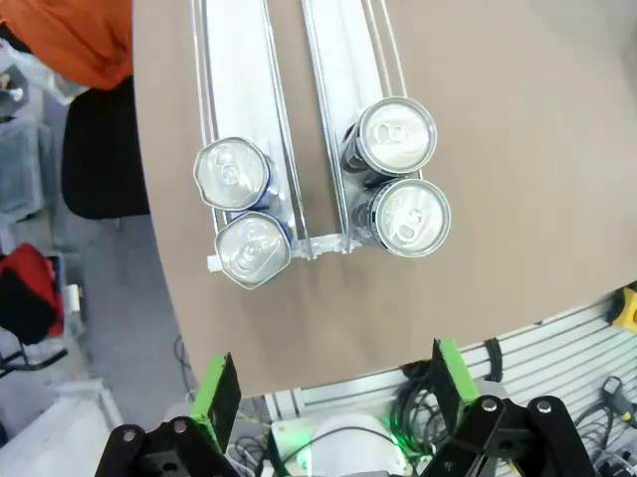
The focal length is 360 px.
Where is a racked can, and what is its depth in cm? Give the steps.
Location: (233, 171)
Edge pixels: (194, 176), (271, 172)
Apparent size = √((271 − 194)² + (176 − 172)²) = 77 px
Real size ≈ 5.3 cm
Depth = focal length × real size / apparent size = 360 × 5.3 / 77 = 24.8 cm
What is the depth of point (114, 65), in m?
0.740
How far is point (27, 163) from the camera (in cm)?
102.4
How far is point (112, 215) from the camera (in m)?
0.857
